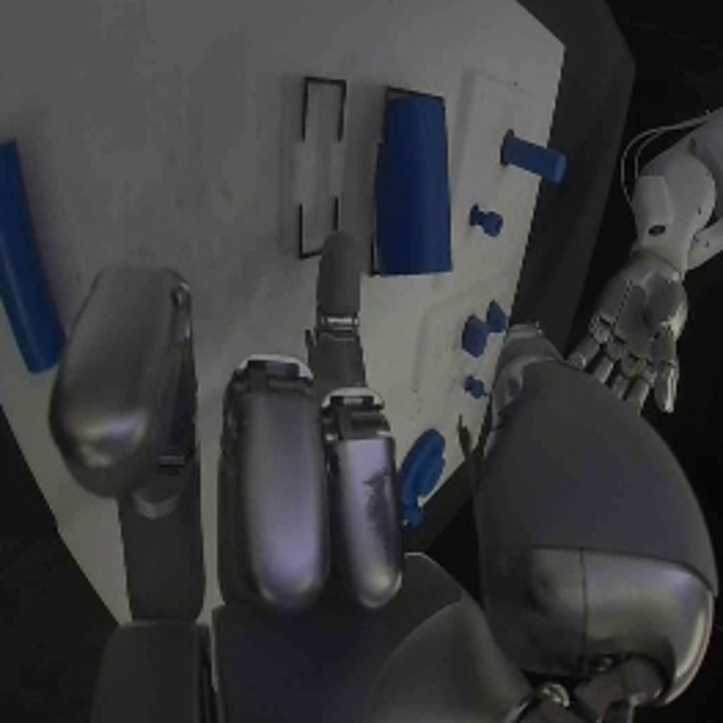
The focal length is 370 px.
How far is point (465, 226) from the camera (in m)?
0.234
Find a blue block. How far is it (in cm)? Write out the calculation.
Position in the image: (410, 180)
Edge pixels: (375, 182), (446, 182)
Size in the image = 446 - 375 = 71 px
Real size ≈ 3.0 cm
Distance from the camera = focal length · real size / size in the image = 370 · 3.0 / 71 = 15.6 cm
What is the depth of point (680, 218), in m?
0.326
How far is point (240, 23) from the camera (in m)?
0.096
